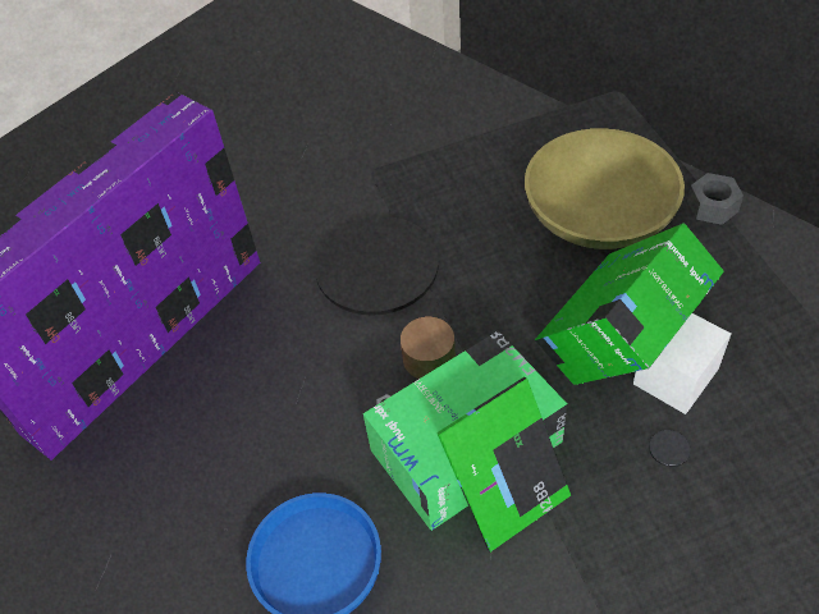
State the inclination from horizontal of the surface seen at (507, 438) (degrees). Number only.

58

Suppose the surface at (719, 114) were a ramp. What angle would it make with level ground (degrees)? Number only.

90

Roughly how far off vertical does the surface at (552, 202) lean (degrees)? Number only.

60

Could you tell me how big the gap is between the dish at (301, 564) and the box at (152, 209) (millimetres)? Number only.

145

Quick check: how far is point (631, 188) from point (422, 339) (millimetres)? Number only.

212

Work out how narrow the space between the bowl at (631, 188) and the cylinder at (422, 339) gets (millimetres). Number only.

104

